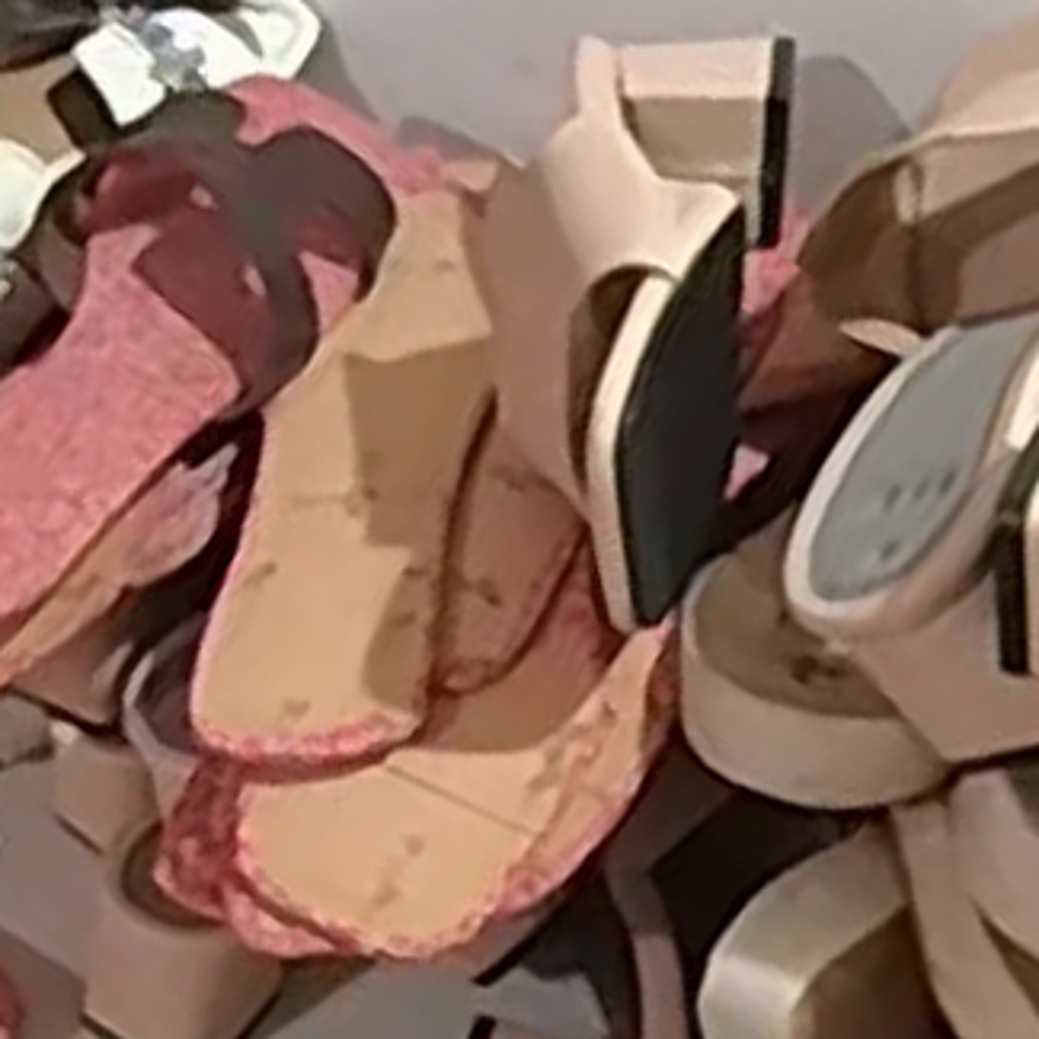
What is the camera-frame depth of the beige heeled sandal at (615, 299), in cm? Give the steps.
Opposite edges: (730, 37), (619, 633)
Actual size across the view: about 15.3 cm
Size in the image = sqrt((730 - 619)^2 + (633 - 37)^2) = 606 px
Focal length: about 2340 px
Distance from the camera = focal length * actual size / size in the image = 2340 * 15.3 / 606 = 59.1 cm
